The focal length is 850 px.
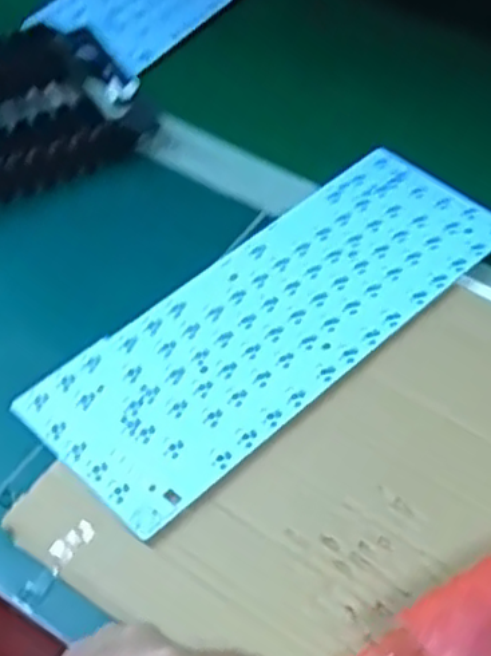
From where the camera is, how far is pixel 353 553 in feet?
1.388

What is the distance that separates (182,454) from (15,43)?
0.380 meters

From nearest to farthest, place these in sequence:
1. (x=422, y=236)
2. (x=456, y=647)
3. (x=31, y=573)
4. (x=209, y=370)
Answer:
(x=456, y=647) → (x=31, y=573) → (x=209, y=370) → (x=422, y=236)

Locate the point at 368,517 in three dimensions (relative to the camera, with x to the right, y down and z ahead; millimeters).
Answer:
(65, 99, 435)

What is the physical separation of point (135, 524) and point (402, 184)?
0.988 ft

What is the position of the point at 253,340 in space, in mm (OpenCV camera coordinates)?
(5, 8, 507)

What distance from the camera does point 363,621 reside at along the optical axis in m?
0.399

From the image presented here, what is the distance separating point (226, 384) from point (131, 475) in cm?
7.7

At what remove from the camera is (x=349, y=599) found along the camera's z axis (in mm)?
408

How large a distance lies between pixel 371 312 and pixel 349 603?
183mm

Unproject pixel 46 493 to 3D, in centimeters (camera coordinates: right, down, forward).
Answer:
(-10.7, 8.9, 45.5)

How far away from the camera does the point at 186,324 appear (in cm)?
51.8

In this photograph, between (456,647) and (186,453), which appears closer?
(456,647)

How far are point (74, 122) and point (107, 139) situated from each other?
2.5 centimetres

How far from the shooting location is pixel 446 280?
1.730 feet

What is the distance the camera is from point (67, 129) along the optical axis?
0.616 metres

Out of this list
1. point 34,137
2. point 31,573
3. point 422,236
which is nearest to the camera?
point 31,573

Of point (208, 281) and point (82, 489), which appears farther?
point (208, 281)

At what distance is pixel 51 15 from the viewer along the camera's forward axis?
29.74 inches

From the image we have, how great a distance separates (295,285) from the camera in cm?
53.5

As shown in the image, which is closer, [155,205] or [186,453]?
[186,453]

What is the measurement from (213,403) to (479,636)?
19.9 cm

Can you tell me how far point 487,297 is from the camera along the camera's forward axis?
0.529 metres
